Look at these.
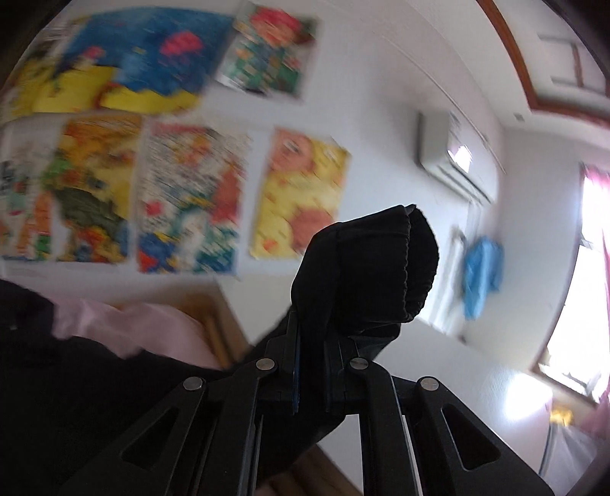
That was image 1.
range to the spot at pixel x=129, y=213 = 0.42 m
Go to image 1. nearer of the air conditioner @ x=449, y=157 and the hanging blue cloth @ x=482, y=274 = The air conditioner
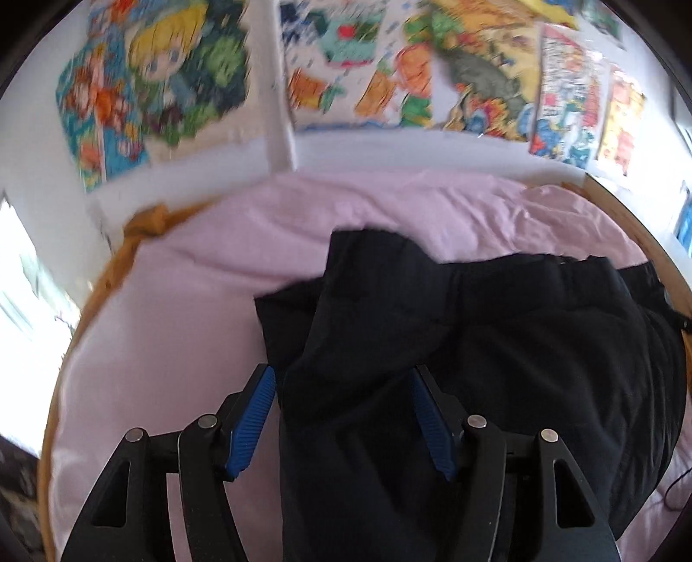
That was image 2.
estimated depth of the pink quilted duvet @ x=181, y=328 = 0.21 m
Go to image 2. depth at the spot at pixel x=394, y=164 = 0.48 m
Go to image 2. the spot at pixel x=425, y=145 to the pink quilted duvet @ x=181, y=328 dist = 0.52 m
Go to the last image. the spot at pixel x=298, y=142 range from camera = 0.44 m
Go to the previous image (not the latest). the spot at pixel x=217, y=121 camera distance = 0.46 m
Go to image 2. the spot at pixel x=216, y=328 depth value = 0.22 m
